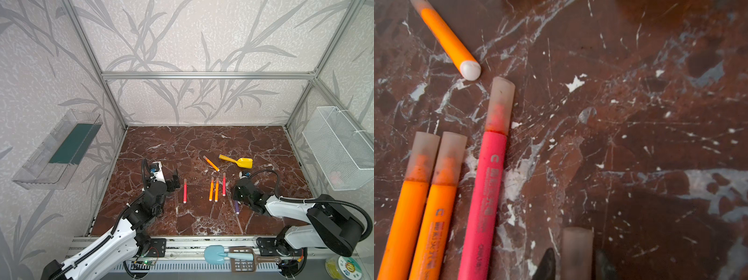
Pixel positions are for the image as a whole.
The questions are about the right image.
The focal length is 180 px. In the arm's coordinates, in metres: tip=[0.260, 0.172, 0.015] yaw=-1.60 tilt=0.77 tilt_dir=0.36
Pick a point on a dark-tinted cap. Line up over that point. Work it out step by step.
Dark-tinted cap: pixel (576, 258)
Where the gripper would land: (570, 257)
Gap right in the image ≈ 0.004 m
Gap up in the image ≈ 0.000 m
Image right, in the arm's axes = (cos(yaw), sin(yaw)) = (cos(-1.60), sin(-1.60)) = (-0.029, -1.000)
Image up, in the arm's axes = (-sin(yaw), cos(yaw)) = (1.000, -0.029)
Move = gap right · image right + gap up · image up = 0.004 · (-0.029, -1.000) + 0.000 · (1.000, -0.029) = (0.000, -0.004) m
New position = tip + move = (0.260, 0.172) + (0.000, -0.004) = (0.260, 0.168) m
Distance to move = √(0.000² + (-0.004)²) = 0.004 m
Already lined up (within 0.02 m)? 0.004 < 0.02, so yes
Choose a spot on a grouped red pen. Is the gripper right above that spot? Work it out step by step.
Grouped red pen: pixel (484, 202)
Where the gripper would land: (570, 257)
Gap right in the image ≈ -0.054 m
Gap up in the image ≈ 0.025 m
Image right, in the arm's axes = (cos(yaw), sin(yaw)) = (cos(-1.60), sin(-1.60)) = (-0.029, -1.000)
Image up, in the arm's axes = (-sin(yaw), cos(yaw)) = (1.000, -0.029)
Move = gap right · image right + gap up · image up = -0.054 · (-0.029, -1.000) + 0.025 · (1.000, -0.029) = (0.027, 0.053) m
New position = tip + move = (0.260, 0.172) + (0.027, 0.053) = (0.287, 0.225) m
Distance to move = √(0.027² + 0.053²) = 0.059 m
Lined up (within 0.02 m)? 0.059 ≥ 0.02, so no
